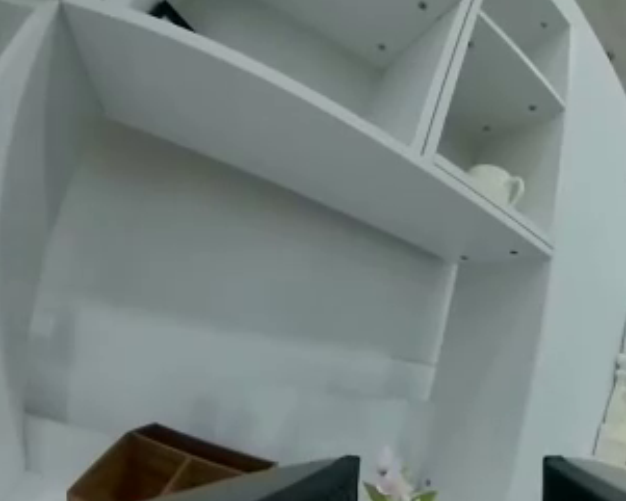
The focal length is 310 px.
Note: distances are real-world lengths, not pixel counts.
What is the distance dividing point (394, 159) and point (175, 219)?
0.339 meters

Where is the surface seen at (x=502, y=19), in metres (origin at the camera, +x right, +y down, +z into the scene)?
(0.399, -0.605, 0.619)

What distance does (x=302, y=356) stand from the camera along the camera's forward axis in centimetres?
53.6

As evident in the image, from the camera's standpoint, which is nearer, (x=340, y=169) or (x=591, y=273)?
(x=340, y=169)

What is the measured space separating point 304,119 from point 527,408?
491mm

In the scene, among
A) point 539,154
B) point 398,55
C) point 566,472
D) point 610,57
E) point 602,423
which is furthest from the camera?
point 610,57

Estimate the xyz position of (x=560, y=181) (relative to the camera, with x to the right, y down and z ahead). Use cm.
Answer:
(40.8, -14.1, 43.0)

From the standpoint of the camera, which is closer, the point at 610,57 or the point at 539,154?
the point at 539,154

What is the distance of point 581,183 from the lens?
0.777 m

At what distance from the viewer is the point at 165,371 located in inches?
18.76

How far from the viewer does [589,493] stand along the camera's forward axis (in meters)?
0.038

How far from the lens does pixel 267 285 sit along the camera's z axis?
0.536m

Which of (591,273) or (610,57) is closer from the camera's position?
(591,273)

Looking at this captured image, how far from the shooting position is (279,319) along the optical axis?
0.535 meters

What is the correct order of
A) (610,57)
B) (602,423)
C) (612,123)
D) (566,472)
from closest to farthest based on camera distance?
(566,472) < (602,423) < (612,123) < (610,57)

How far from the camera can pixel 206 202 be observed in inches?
20.64

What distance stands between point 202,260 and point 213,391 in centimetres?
20.0

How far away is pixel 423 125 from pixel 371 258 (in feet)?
0.963

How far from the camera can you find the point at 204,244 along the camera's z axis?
0.517 meters

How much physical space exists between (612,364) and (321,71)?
4.393ft

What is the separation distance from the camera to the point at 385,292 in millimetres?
595

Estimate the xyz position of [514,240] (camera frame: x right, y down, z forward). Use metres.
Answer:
(0.299, -0.026, 0.413)

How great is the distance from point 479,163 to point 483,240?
0.295 metres
